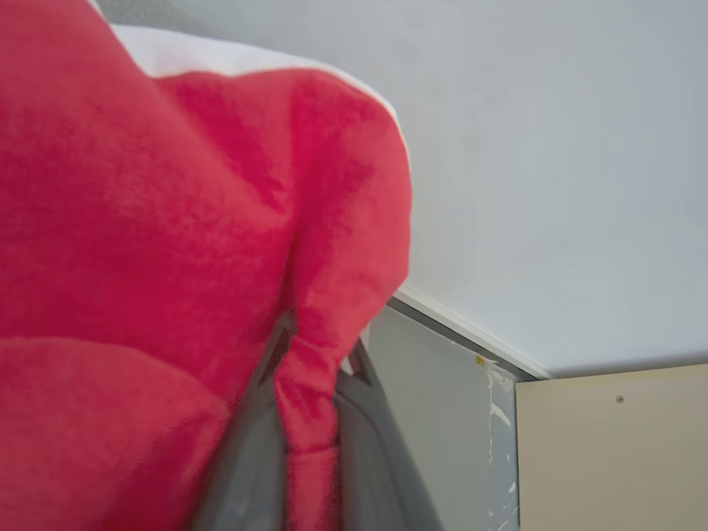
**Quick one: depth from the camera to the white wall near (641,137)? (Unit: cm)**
38.8

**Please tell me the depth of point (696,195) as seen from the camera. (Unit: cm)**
42.3

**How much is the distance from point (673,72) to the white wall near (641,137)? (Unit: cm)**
6.0

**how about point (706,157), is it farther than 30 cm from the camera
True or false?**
True.

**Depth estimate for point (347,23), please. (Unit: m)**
0.347

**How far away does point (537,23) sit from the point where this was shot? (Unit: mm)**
330

